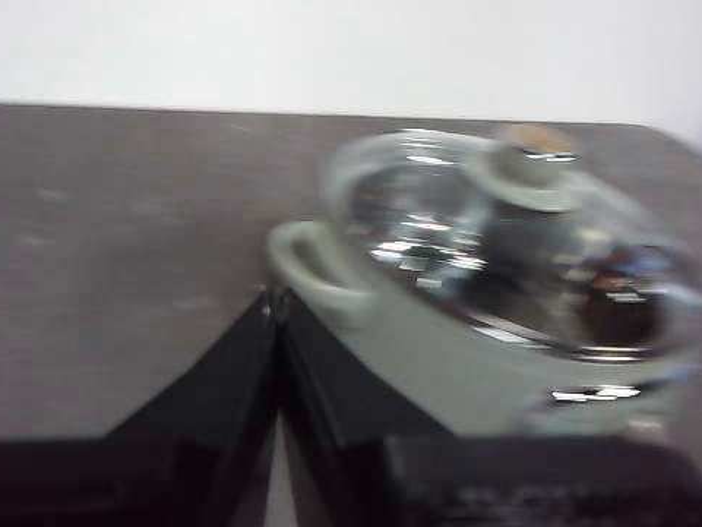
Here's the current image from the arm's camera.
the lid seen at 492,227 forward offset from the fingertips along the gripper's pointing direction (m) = 0.289
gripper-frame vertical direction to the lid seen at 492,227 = down
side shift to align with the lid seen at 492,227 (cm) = right by 13.9
